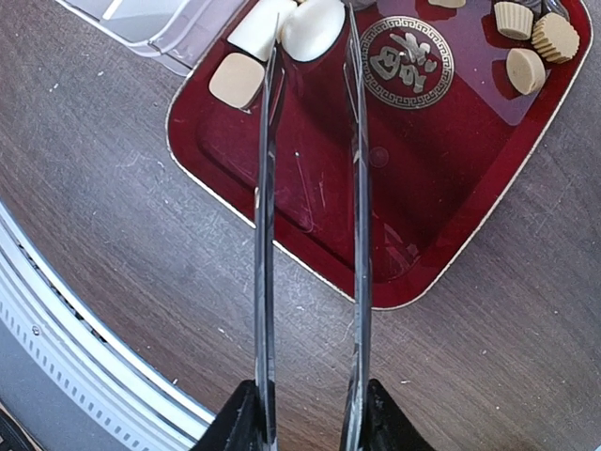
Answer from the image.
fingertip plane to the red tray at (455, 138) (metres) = 0.099
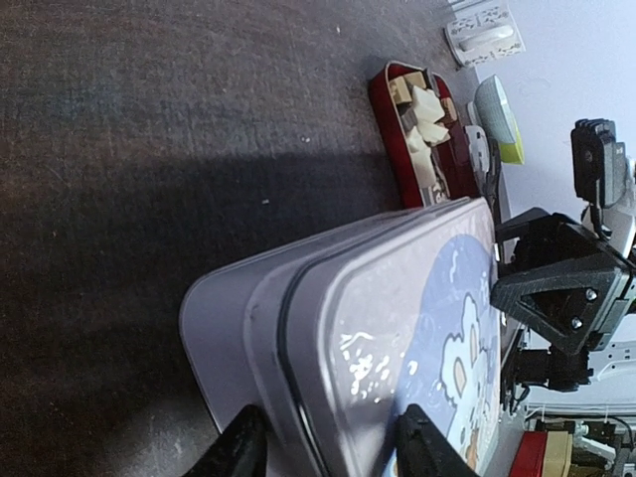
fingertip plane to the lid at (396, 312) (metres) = 0.013
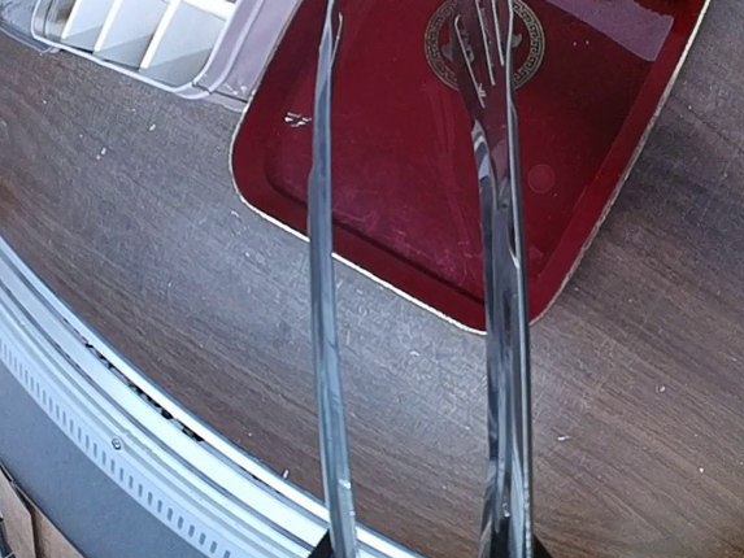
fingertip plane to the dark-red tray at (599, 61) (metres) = 0.135
